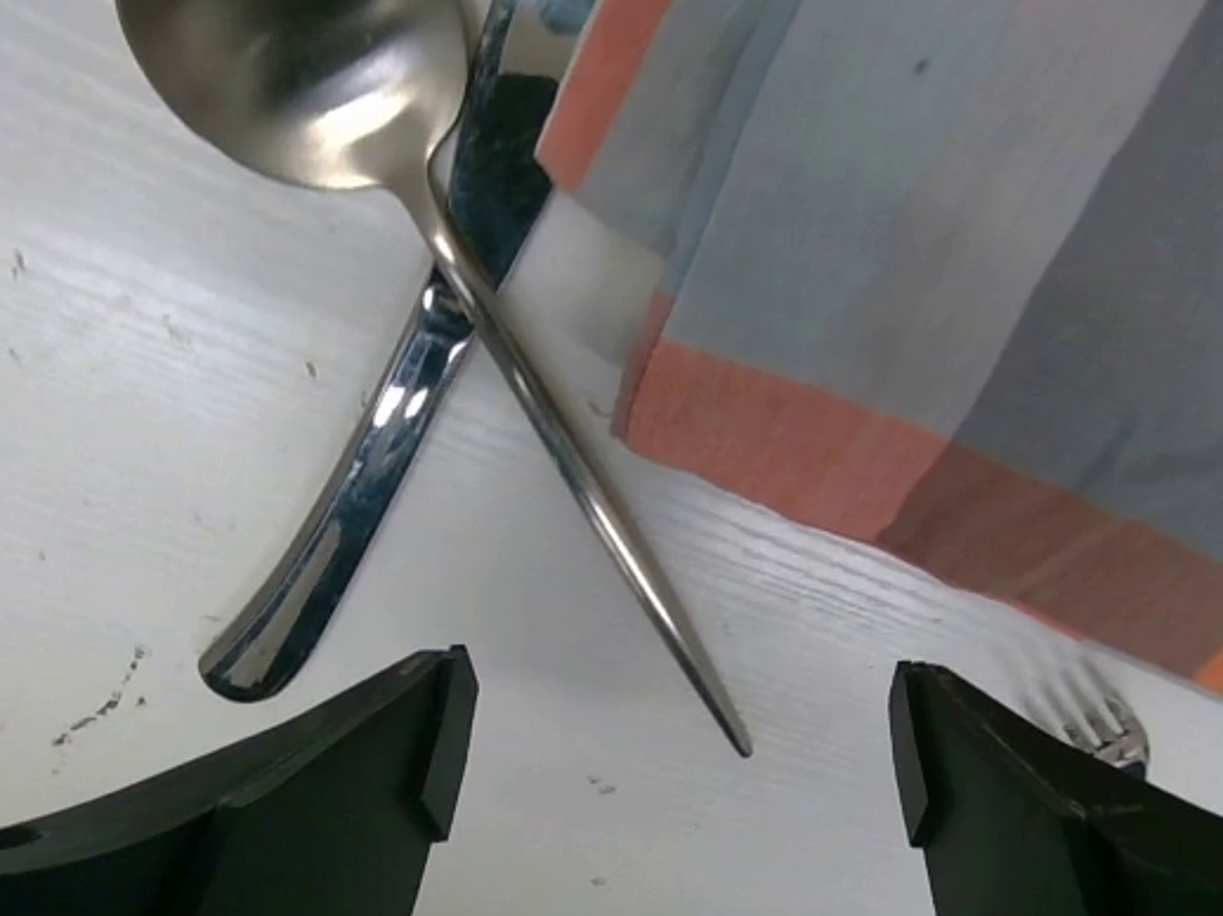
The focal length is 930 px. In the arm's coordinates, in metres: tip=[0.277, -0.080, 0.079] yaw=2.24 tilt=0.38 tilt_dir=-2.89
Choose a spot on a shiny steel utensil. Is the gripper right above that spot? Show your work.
Shiny steel utensil: at (338, 93)
Where the gripper would land: (639, 493)
Error right in the image ≈ -0.047 m
Error up in the image ≈ 0.081 m
Image right, in the arm's axes = (cos(yaw), sin(yaw)) = (cos(2.24), sin(2.24)) = (-0.620, 0.784)
Image up, in the arm's axes = (-sin(yaw), cos(yaw)) = (-0.784, -0.620)
Move = error right * image right + error up * image up = -0.047 * (-0.620, 0.784) + 0.081 * (-0.784, -0.620) = (-0.034, -0.087) m
New position = tip + move = (0.277, -0.080) + (-0.034, -0.087) = (0.243, -0.167) m
Length of the move = sqrt((-0.034)^2 + (-0.087)^2) = 0.093 m
Lined up (within 0.02 m)? 0.093 >= 0.02, so no
